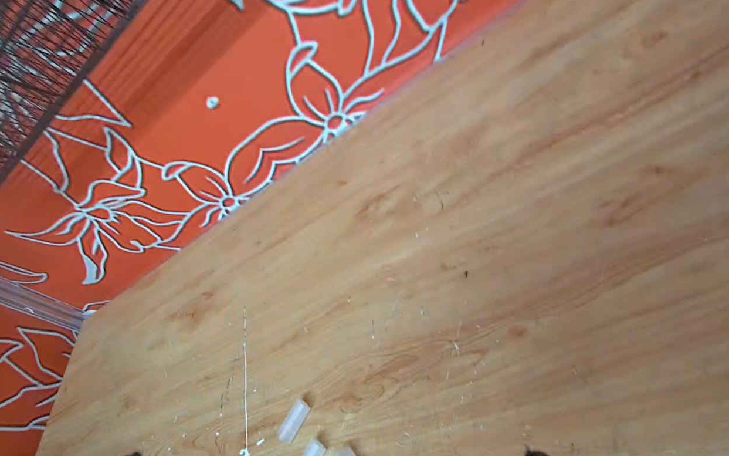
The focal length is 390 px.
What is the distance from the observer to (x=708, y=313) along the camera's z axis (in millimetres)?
236

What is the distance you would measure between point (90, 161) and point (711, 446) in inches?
28.93

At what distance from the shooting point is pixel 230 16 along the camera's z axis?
47.2cm

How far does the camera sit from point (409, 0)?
487mm

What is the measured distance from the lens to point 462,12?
50.4 centimetres

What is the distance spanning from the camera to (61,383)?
0.73 meters

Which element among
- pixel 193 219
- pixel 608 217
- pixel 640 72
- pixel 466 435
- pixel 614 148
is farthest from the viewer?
pixel 193 219

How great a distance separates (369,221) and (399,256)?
0.07 m

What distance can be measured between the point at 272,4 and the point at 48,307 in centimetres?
77.4

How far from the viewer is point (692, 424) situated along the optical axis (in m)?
0.22

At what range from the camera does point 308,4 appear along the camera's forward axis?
476mm

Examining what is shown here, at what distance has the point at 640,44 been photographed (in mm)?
352

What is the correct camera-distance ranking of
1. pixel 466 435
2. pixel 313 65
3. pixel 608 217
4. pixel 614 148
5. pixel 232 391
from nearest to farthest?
1. pixel 466 435
2. pixel 608 217
3. pixel 614 148
4. pixel 232 391
5. pixel 313 65

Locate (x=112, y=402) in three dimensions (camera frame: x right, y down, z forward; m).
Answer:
(-0.395, 0.257, 0.573)

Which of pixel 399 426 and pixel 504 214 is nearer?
pixel 399 426

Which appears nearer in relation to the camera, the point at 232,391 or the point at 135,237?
the point at 232,391

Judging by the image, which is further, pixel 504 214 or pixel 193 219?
pixel 193 219

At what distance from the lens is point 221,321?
50.9 centimetres

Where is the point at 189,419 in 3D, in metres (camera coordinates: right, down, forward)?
(-0.212, 0.217, 0.448)

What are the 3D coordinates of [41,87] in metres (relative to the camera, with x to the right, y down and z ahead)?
(-0.422, -0.170, 0.488)

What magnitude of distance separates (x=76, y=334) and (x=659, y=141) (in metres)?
1.05

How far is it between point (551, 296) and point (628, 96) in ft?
0.55

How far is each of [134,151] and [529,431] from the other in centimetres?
60.7
